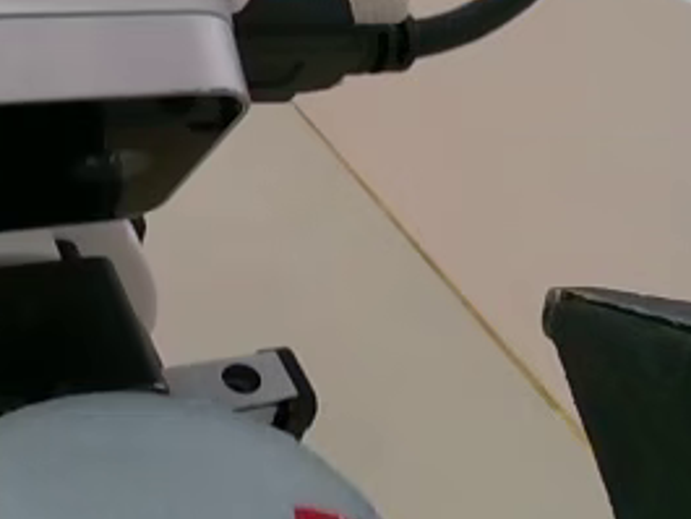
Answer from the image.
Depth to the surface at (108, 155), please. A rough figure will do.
Roughly 12 cm from the viewpoint.
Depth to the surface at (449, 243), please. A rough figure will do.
Roughly 50 cm from the viewpoint.
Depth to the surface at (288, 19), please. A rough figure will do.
Roughly 13 cm from the viewpoint.
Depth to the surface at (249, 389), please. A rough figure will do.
Roughly 16 cm from the viewpoint.
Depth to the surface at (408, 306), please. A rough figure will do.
Roughly 45 cm from the viewpoint.
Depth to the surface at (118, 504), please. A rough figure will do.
Roughly 9 cm from the viewpoint.
